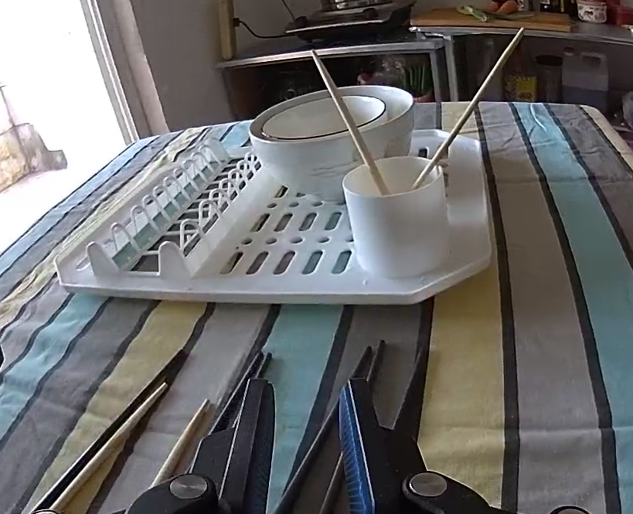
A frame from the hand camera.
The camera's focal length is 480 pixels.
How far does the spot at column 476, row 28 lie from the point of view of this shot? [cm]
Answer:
Somewhere near 107.2 cm.
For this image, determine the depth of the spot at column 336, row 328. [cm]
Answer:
Close to 30.2 cm.
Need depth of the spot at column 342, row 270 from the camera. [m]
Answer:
Approximately 0.339 m.
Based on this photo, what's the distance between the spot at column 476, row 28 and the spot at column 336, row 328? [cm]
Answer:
Approximately 107.4 cm.
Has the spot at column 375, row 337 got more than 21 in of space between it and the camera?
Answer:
No
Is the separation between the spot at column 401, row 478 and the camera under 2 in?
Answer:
No
